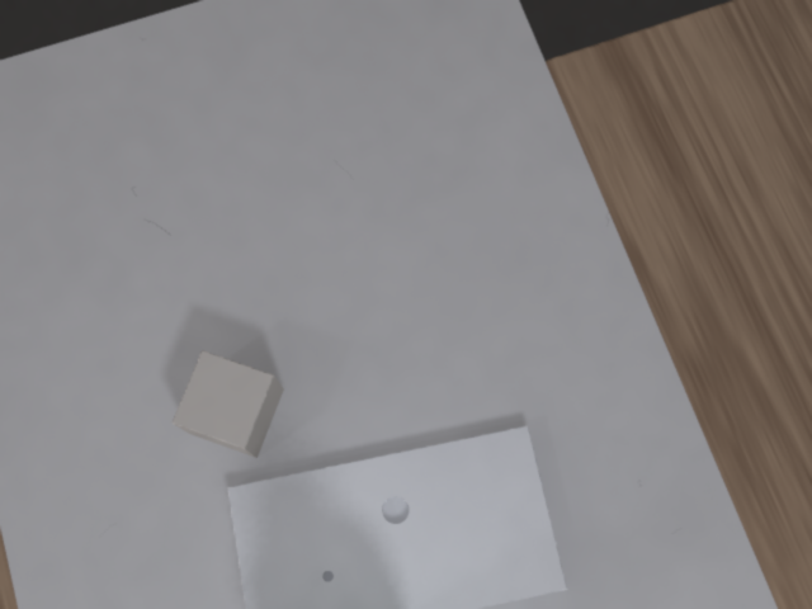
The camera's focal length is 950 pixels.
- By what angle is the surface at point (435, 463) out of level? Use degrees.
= 0
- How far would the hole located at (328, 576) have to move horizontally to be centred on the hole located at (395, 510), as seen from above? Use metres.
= 0.04
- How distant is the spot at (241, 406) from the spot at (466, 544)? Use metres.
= 0.12
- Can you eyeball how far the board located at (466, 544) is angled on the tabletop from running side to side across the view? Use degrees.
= 12
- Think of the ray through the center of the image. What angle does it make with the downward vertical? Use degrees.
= 16
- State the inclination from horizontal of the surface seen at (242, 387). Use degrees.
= 0
